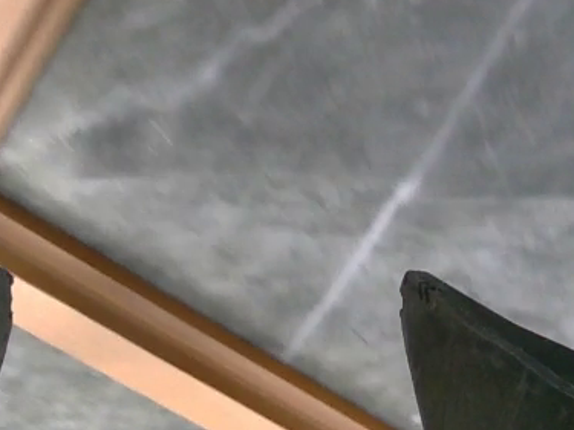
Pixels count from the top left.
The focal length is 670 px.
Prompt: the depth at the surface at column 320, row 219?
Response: Its depth is about 7.0 inches.

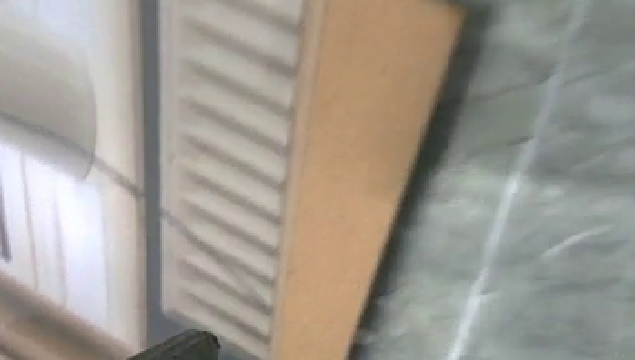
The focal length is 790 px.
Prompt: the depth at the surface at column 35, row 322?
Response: Its depth is about 11.6 inches.

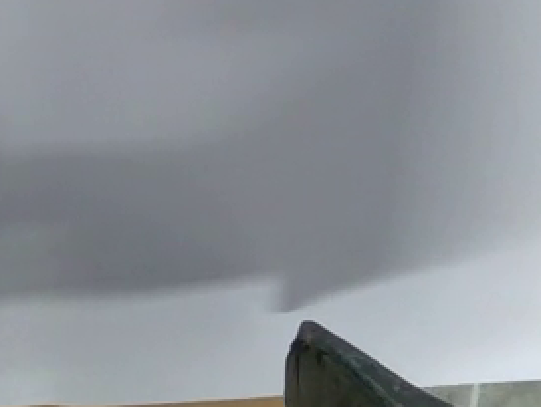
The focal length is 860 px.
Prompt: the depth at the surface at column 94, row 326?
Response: Its depth is about 6.1 inches.

